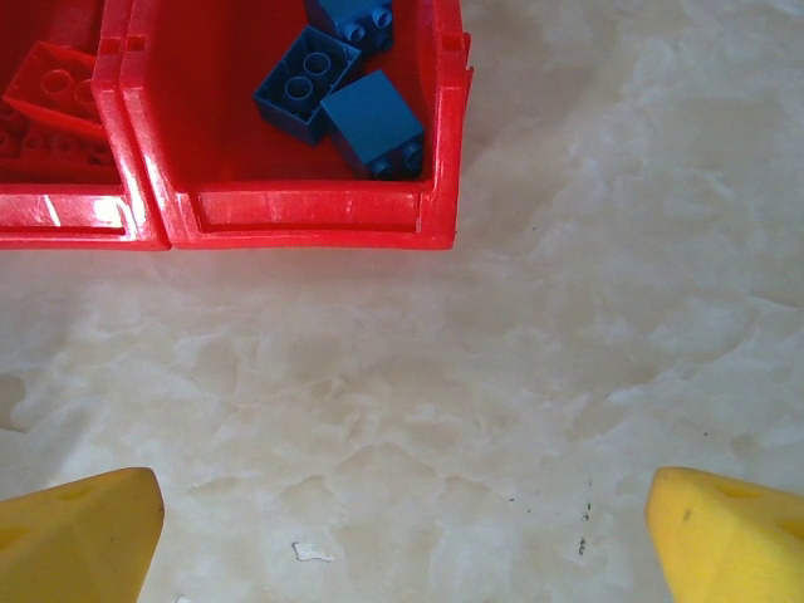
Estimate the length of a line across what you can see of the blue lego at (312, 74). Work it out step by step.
Physical span ≈ 5.0 cm
Edges: (281, 128), (334, 38)
Span in the image = √((334 - 281)² + (128 - 38)²) = 104 px
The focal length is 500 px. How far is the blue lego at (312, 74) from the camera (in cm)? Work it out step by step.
Depth = focal length × physical span / span in the image = 500 × 5.0 / 104 = 24.0 cm
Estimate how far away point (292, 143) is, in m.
0.248
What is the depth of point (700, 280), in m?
0.232
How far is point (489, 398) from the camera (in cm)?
21.9
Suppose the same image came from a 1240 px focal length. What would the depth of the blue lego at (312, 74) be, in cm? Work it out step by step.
Depth = focal length × physical span / span in the image = 1240 × 5.0 / 104 = 59.6 cm
